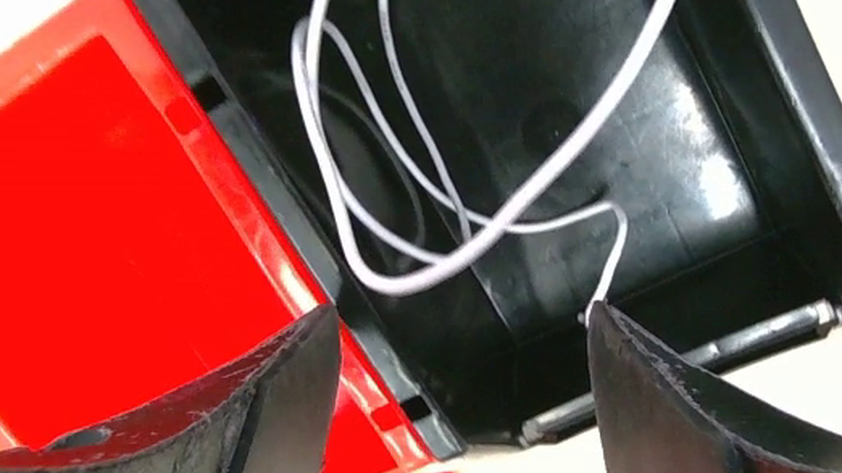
Which direction, left or right, would a camera pan that heads away from the black bin at pixel [733, 160]?
a. right
b. left
b.
If you read the photo like a line of Hebrew text, does the black bin at pixel [733, 160] come before or after the middle?
a. after
b. before
b.
